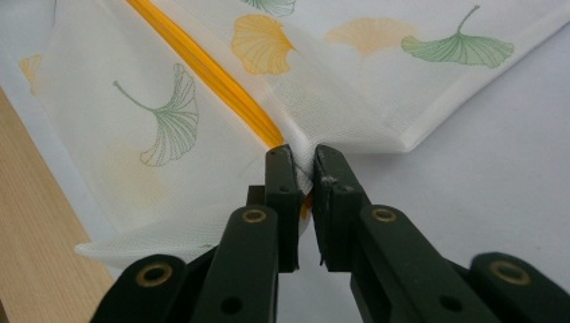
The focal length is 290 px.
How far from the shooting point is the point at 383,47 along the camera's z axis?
17.6cm

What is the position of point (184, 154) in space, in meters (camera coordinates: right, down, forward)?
(-0.058, -0.004, 0.171)

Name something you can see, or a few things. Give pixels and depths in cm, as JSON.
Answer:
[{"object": "orange zipper", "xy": [202, 66], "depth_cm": 15.1}]

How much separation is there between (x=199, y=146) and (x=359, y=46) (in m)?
0.114

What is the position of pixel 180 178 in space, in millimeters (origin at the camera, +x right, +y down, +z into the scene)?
(-59, 10, 168)

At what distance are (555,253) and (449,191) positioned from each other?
0.047 metres

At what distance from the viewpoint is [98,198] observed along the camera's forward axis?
0.582 ft

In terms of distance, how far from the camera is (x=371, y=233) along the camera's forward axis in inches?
2.52

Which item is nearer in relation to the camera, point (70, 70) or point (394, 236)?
point (394, 236)

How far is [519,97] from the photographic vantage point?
151 mm

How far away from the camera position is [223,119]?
0.163 metres

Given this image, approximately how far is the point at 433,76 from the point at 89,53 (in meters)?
0.230

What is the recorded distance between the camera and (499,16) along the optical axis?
0.170m

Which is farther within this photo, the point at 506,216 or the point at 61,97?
the point at 61,97

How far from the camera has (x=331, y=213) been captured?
76mm

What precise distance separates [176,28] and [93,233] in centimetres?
12.7

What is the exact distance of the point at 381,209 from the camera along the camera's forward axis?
0.073 metres

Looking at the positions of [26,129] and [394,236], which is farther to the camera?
[26,129]
